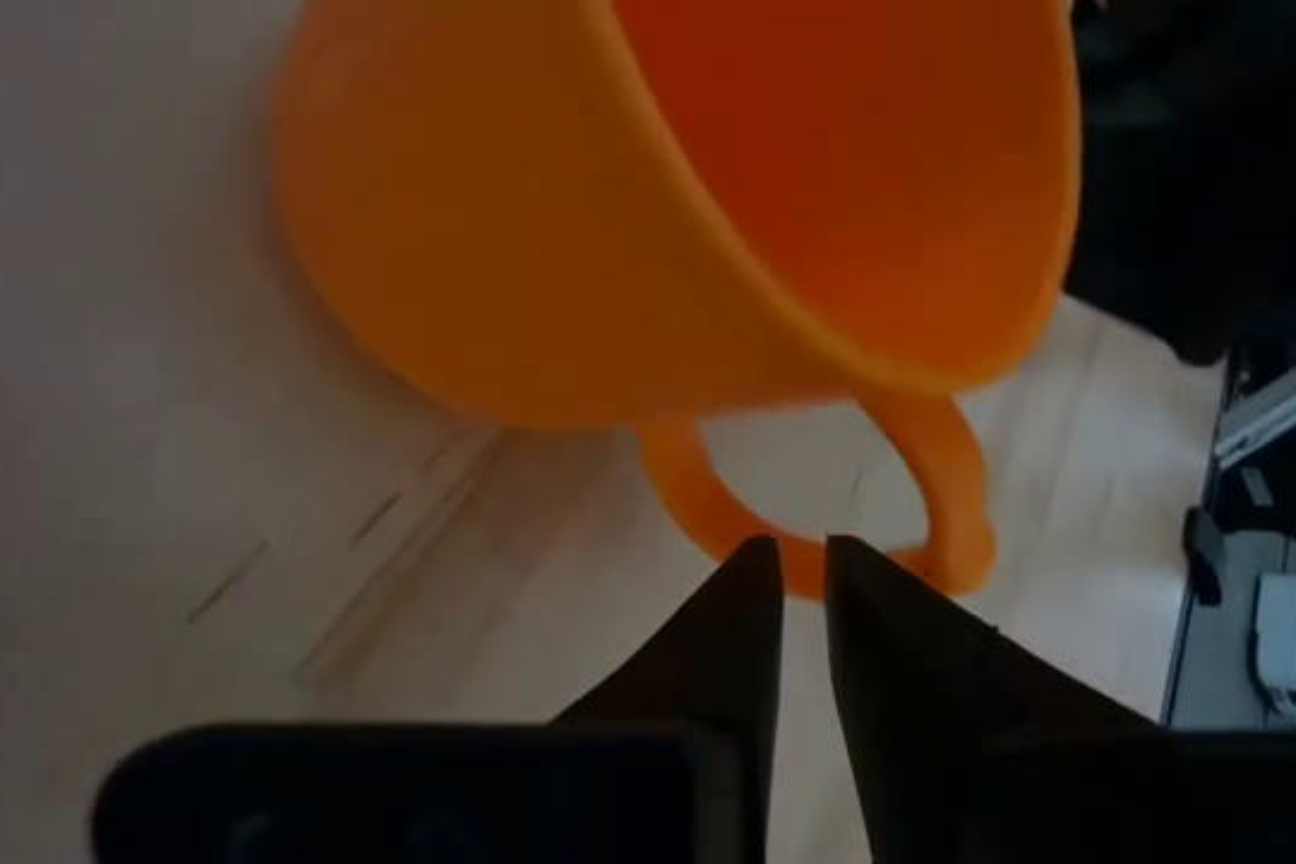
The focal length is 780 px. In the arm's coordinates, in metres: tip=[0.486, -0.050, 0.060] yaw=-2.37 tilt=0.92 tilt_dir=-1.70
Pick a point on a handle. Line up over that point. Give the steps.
Handle: pixel (714, 505)
Where the gripper would land: (565, 576)
Error right in the picture: about 0.018 m
Error up in the picture: about 0.013 m
Picture right, in the arm's axes = (cos(yaw), sin(yaw)) = (cos(-2.37), sin(-2.37)) = (-0.717, -0.697)
Picture up, in the arm's axes = (-sin(yaw), cos(yaw)) = (0.697, -0.717)
Move = error right * picture right + error up * picture up = 0.018 * (-0.717, -0.697) + 0.013 * (0.697, -0.717) = (-0.004, -0.022) m
Goal = tip + move = (0.486, -0.050) + (-0.004, -0.022) = (0.482, -0.072) m
Length of the move = sqrt((-0.004)^2 + (-0.022)^2) = 0.022 m
Lined up already (within 0.02 m)? 0.022 >= 0.02, so no
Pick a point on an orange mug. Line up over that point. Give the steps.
Orange mug: pixel (666, 212)
Where the gripper would land: (565, 576)
Error right in the picture: about -0.041 m (measured parallel to the ground, though from here the point appears right of the landing spot)
Error up in the picture: about 0.034 m
Picture right, in the arm's axes = (cos(yaw), sin(yaw)) = (cos(-2.37), sin(-2.37)) = (-0.717, -0.697)
Picture up, in the arm's axes = (-sin(yaw), cos(yaw)) = (0.697, -0.717)
Move = error right * picture right + error up * picture up = -0.041 * (-0.717, -0.697) + 0.034 * (0.697, -0.717) = (0.053, 0.004) m
Goal = tip + move = (0.486, -0.050) + (0.053, 0.004) = (0.539, -0.046) m
Length of the move = sqrt(0.053^2 + 0.004^2) = 0.053 m
Lined up already (within 0.02 m)? 0.053 >= 0.02, so no
